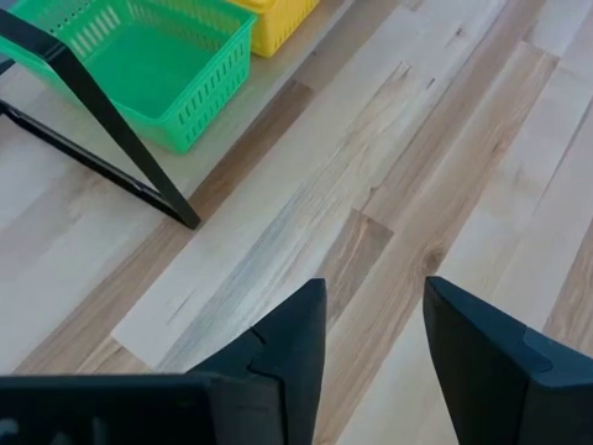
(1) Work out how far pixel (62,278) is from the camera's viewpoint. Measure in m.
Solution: The camera is 0.325 m from pixel (62,278).
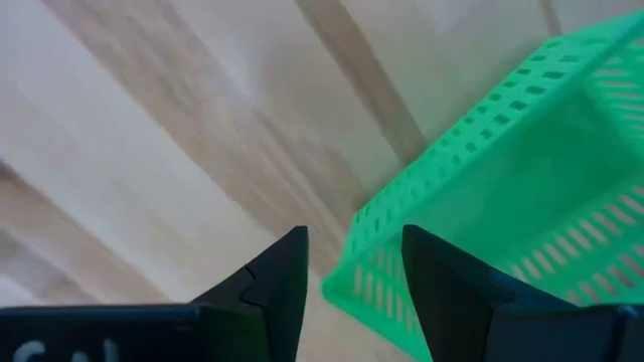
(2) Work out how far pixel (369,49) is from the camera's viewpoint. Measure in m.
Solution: The camera is 0.148 m from pixel (369,49).
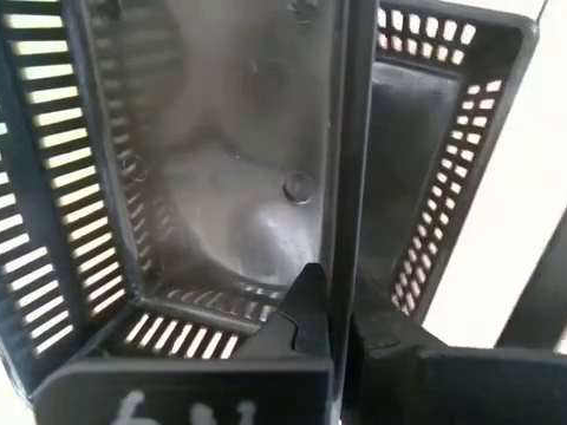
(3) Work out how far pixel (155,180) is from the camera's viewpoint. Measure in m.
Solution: The camera is 0.186 m from pixel (155,180).
